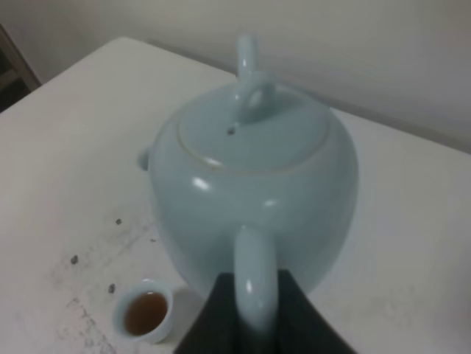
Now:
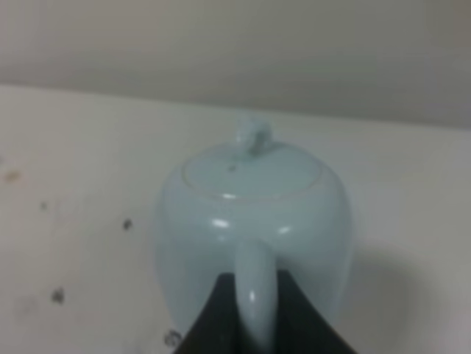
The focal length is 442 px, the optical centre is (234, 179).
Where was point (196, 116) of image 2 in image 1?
[370, 144]
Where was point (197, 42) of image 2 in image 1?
[381, 67]
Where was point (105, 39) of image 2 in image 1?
[293, 48]
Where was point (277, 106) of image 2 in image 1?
[453, 137]
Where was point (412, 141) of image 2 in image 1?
out of view
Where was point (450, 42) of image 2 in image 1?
out of view
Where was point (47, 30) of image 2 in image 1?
[242, 31]
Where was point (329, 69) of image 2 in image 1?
out of view
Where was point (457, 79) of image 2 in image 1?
out of view
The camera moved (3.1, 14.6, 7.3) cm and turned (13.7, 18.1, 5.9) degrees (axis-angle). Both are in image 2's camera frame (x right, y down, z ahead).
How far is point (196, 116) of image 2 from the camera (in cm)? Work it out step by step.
Same point in image 1: (370, 144)
Lens distortion: small
Without the rotation = (370, 144) rotated by (-13.7, -18.1, -5.9) degrees = (228, 244)
Shift in y = 244 - 116 = 128 px
Pixels from centre = 244 - 179 = 65 px
Depth = (focal length × move down - pixels from centre × move ahead) / shift = (442 × 14.6 - 65 × 7.3) / 128 = (6453.2 - 474.5) / 128 = 5978.7 / 128 = 46.7 cm
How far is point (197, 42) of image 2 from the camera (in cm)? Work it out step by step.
Same point in image 1: (381, 67)
Lens distortion: small
Without the rotation = (381, 67) rotated by (-13.7, -18.1, -5.9) degrees = (228, 172)
Shift in y = 172 - 42 = 130 px
Pixels from centre = 172 - 179 = -7 px
Depth = (focal length × move down - pixels from centre × move ahead) / shift = (442 × 14.6 - (-7) × 7.3) / 130 = (6453.2 - (-51.1)) / 130 = 6504.3 / 130 = 50.0 cm
